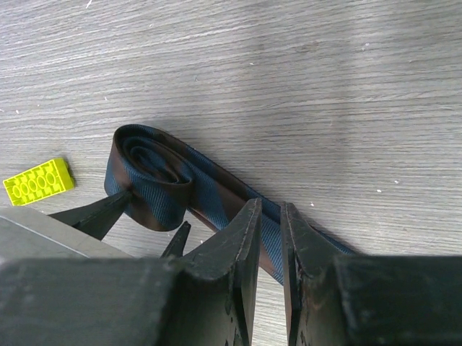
Swinging the camera right or left: which one points it more at the yellow brick at (45, 180)?
Answer: left
From the camera's perspective, if the gripper moves sideways to knock the yellow brick at (45, 180) aside, is the gripper side closest to the yellow brick at (45, 180) its right or left?
Answer: left
